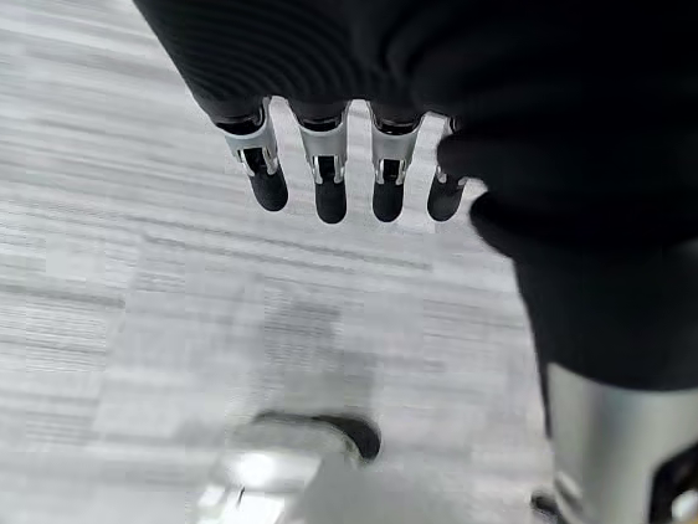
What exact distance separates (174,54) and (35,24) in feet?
2.871

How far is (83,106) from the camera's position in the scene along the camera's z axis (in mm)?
665

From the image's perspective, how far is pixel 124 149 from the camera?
650 millimetres

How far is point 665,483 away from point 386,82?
0.292 ft

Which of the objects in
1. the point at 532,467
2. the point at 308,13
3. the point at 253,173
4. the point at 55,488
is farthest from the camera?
the point at 532,467

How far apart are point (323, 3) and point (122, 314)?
608 mm

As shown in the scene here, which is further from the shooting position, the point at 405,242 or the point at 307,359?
the point at 405,242

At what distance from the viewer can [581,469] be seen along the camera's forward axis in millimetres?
71

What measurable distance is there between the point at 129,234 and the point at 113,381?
0.221m

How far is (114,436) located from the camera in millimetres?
514

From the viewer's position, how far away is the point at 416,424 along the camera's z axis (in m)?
0.570

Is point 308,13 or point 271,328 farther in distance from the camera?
point 271,328

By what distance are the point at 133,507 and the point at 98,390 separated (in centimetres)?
16.3

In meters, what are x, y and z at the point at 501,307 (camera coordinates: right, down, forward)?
(0.257, 0.078, 0.651)

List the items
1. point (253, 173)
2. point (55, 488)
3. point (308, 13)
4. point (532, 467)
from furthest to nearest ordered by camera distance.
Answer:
1. point (532, 467)
2. point (55, 488)
3. point (253, 173)
4. point (308, 13)

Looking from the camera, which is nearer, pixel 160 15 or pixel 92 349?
pixel 160 15

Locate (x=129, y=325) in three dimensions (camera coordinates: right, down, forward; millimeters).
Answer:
(-318, 94, 562)

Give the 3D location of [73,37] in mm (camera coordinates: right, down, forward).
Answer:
(-471, -382, 705)

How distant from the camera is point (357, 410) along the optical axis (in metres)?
0.565

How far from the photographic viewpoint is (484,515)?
541 mm

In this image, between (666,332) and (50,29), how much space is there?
0.948 metres

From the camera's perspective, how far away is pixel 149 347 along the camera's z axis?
0.556 meters

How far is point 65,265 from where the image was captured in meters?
0.577
